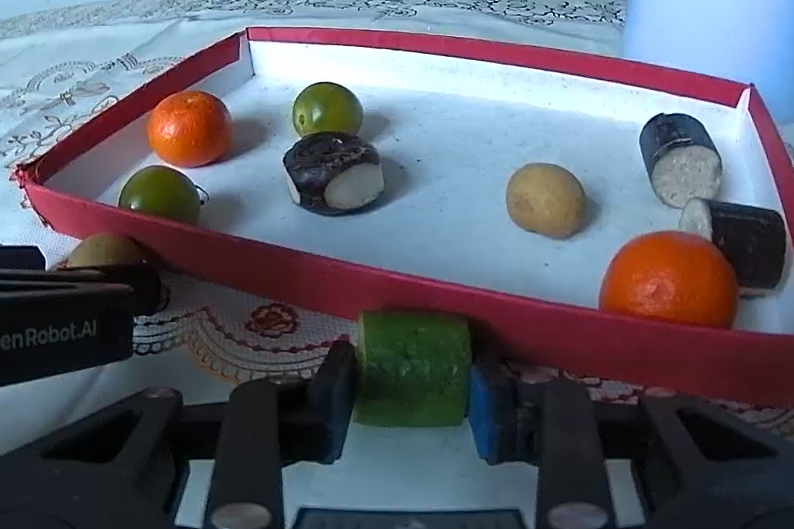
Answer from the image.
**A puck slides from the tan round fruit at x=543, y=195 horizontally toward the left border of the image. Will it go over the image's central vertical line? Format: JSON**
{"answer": "yes"}

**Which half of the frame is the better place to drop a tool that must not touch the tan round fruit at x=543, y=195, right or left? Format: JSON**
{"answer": "left"}

